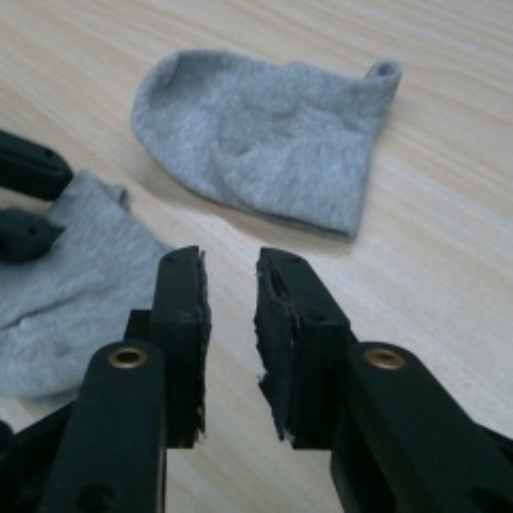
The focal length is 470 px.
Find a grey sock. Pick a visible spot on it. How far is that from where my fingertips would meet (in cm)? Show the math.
Where the fingertips would meet: pixel (226, 283), depth ≈ 11.2 cm
Grey sock: pixel (257, 129), depth ≈ 18.7 cm
Ahead = object depth − fingertip depth = 18.7 − 11.2 = 7.5 cm
Right of the fingertips ≈ 1.9 cm
Down from the fingertips ≈ -5.7 cm
Straight-line distance = √(ahead² + right² + down²) = √(7.5² + 1.9² + (-5.7)²) = 9.6 cm
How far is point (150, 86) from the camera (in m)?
0.19
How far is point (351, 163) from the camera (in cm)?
17.3
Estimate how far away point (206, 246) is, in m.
0.17
